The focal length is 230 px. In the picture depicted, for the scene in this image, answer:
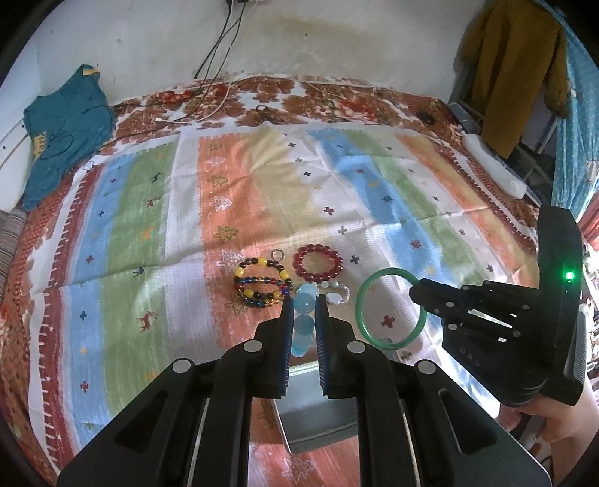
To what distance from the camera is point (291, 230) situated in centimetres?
37.6

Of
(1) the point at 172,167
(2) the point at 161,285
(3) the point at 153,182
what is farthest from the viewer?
(1) the point at 172,167

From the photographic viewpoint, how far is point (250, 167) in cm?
47.1

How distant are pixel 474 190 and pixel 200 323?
33.89 inches

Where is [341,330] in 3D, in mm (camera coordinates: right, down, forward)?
(16, 35, 90)

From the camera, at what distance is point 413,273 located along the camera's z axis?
371 millimetres

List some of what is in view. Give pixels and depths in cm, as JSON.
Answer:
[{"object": "open metal tin", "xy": [318, 423], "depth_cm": 21.5}]

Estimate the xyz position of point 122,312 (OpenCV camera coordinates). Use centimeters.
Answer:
(-26.0, 9.4, 24.5)

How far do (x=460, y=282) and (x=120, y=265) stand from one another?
61.4 centimetres

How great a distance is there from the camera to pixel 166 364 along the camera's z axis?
221 mm

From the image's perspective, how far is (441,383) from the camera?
5.2cm

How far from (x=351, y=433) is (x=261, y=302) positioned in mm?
213

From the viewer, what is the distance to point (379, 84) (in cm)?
87.2

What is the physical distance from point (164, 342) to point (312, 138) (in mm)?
581

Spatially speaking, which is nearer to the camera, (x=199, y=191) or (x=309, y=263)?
(x=309, y=263)

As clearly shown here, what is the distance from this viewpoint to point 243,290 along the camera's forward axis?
0.309 m

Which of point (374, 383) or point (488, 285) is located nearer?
point (374, 383)

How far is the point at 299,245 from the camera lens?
36.6 cm
